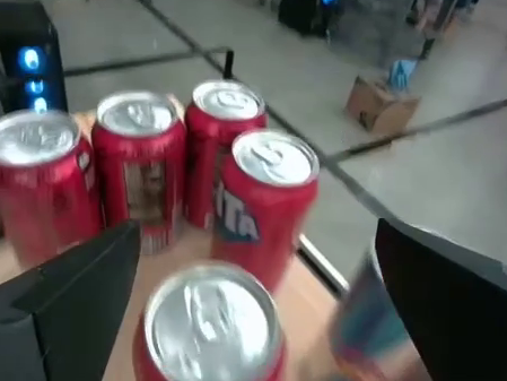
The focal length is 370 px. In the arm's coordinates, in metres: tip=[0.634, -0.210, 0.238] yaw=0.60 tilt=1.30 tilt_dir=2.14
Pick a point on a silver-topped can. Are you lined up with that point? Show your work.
Silver-topped can: pixel (209, 320)
Spot straight below the gripper: (244, 331)
Error right in the image ≈ -0.013 m
Error up in the image ≈ 0.004 m
Image right, in the arm's axes = (cos(yaw), sin(yaw)) = (cos(0.60), sin(0.60)) = (0.825, 0.565)
Image up, in the arm's axes = (-sin(yaw), cos(yaw)) = (-0.565, 0.825)
Move = error right × image right + error up × image up = -0.013 × (0.825, 0.565) + 0.004 × (-0.565, 0.825) = (-0.013, -0.004) m
New position = tip + move = (0.634, -0.210) + (-0.013, -0.004) = (0.621, -0.214) m
Length of the move = √((-0.013)² + (-0.004)²) = 0.014 m
Lined up (within 0.02 m)? 0.014 < 0.02, so yes
